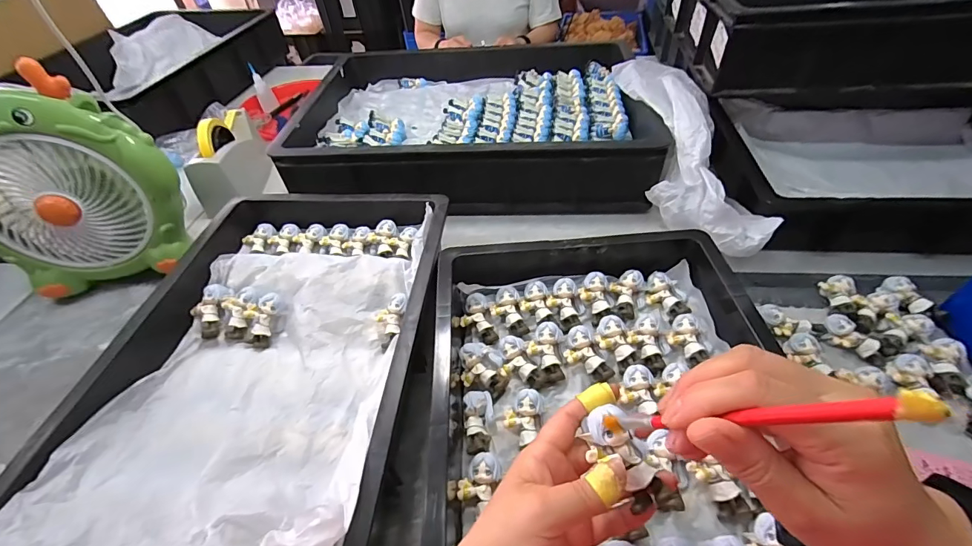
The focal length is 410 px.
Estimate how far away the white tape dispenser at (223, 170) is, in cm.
74.5
